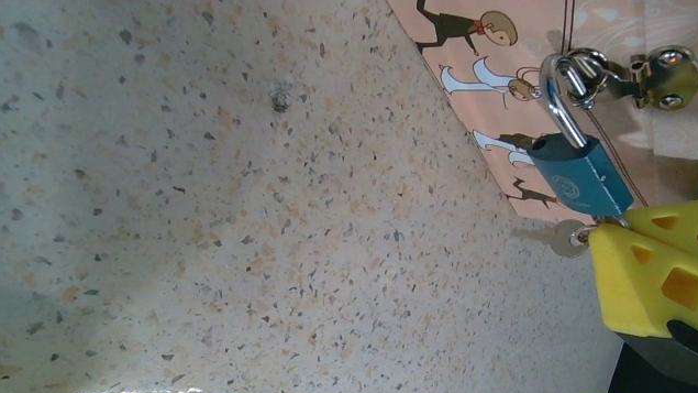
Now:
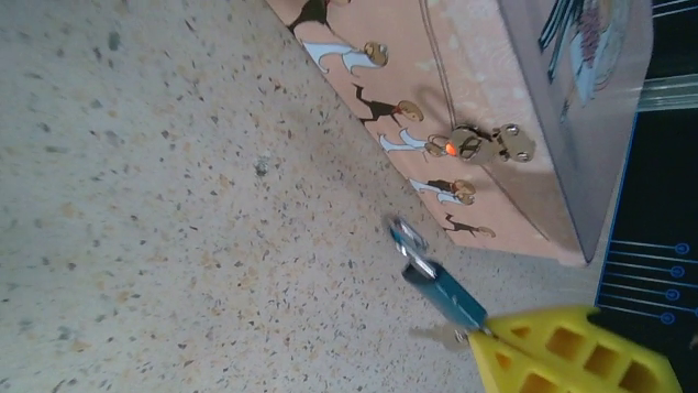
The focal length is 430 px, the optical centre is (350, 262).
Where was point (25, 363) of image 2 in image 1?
out of view
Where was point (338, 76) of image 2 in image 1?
out of view
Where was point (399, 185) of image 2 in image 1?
[461, 133]
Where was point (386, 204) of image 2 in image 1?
[444, 156]
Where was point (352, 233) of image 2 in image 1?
[400, 196]
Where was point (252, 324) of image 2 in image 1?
[266, 320]
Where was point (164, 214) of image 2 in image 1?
[130, 167]
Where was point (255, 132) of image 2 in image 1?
[272, 44]
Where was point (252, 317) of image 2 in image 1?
[266, 312]
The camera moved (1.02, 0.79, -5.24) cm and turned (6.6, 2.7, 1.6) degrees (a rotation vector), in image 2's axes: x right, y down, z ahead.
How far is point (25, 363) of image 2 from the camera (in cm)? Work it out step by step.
Same point in image 1: out of view, so can't triangulate
Depth by eye ≈ 12.3 cm
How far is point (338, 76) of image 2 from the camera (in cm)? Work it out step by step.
Same point in image 1: out of view, so can't triangulate
Depth by eye ≈ 18.5 cm
